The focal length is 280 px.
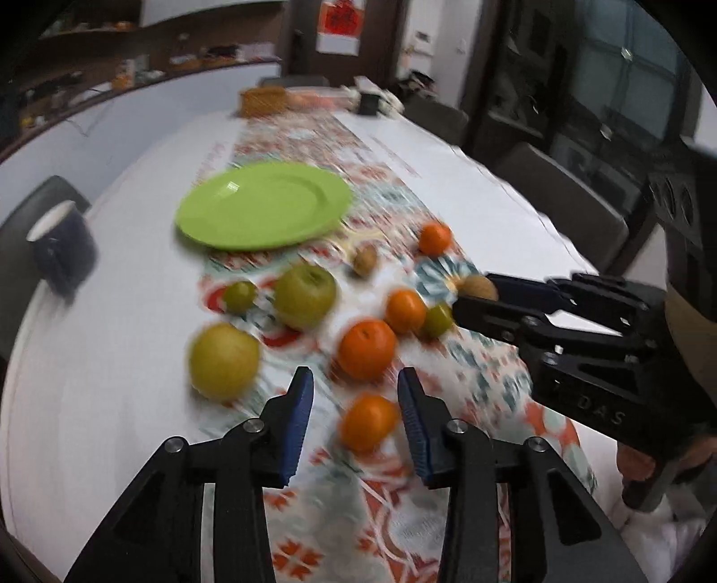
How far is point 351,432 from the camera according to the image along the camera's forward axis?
0.457ft

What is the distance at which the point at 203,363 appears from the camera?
135mm

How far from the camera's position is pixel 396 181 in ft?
1.38

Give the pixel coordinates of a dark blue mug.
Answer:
(63,249)

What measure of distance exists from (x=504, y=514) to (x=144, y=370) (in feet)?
0.93

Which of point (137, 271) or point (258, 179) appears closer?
point (137, 271)

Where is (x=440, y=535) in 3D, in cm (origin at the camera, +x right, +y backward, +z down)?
(5.2, -12.0, 14.2)

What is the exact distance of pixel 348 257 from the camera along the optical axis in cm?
27.3

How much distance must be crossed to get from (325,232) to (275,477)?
0.27 metres

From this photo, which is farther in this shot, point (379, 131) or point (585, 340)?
point (379, 131)

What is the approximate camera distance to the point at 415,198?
387mm

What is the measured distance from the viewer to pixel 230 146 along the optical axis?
493 millimetres

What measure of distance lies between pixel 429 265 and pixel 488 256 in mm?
95

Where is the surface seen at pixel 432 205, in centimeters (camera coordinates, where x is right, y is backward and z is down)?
(11.4, -38.0, -14.8)

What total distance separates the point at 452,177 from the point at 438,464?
1.774ft

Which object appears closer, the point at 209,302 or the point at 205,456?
the point at 205,456

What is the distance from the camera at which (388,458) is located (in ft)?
0.50

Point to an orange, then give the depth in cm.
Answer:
(369, 422), 13.7 cm

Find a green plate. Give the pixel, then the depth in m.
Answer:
[264, 204], 0.318 m

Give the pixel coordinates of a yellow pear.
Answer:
[224,360]

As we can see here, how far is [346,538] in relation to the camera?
0.12 meters
